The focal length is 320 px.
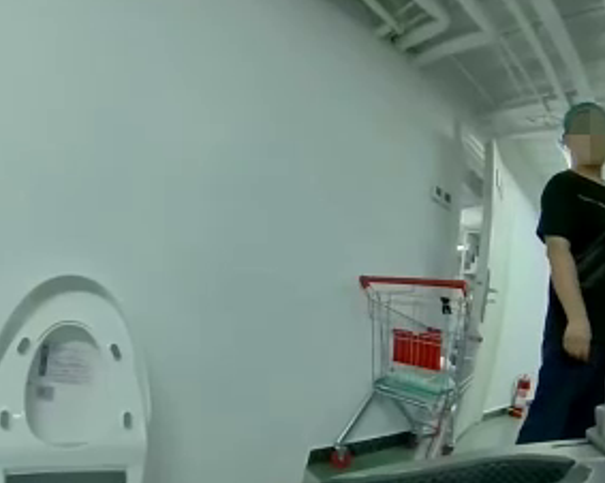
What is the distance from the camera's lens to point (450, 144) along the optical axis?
216.4 cm

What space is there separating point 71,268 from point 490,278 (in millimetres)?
2304

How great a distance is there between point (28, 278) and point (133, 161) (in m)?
0.463

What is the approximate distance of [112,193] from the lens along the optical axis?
868 millimetres

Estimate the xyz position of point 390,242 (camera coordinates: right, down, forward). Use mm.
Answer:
(430, -3, 1641)

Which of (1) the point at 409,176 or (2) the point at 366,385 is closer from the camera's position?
(2) the point at 366,385

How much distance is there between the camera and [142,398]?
67.5 cm

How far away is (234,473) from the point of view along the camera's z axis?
3.208 ft

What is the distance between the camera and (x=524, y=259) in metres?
2.973

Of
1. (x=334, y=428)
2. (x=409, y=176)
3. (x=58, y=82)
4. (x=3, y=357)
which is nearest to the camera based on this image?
(x=3, y=357)

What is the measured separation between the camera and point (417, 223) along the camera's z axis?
181.9 cm

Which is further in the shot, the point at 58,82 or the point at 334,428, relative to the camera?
the point at 334,428

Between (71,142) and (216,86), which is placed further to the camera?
(216,86)

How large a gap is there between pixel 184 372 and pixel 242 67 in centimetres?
114.0

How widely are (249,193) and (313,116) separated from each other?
0.494 metres

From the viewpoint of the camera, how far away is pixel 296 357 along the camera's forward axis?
1208 mm

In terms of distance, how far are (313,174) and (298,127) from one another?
19.8 centimetres

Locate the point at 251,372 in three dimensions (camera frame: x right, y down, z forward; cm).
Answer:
(-17.5, 46.4, 107.4)

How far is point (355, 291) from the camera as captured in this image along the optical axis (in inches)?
57.08

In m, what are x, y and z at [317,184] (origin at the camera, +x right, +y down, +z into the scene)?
(0.062, -0.230, 1.373)

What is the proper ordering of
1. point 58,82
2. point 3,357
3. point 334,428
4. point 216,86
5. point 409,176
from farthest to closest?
point 409,176, point 334,428, point 216,86, point 58,82, point 3,357

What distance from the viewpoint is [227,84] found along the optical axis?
1.177 m

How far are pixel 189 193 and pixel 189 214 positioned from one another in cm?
7.0
